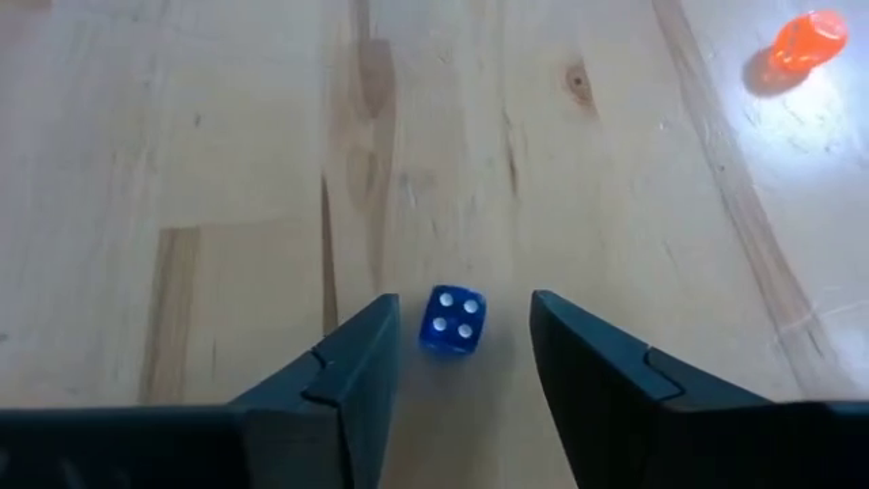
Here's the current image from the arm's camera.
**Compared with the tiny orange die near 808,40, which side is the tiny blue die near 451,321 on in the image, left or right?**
left

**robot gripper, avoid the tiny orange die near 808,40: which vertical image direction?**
down

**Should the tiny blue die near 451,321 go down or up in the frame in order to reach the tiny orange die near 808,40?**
up

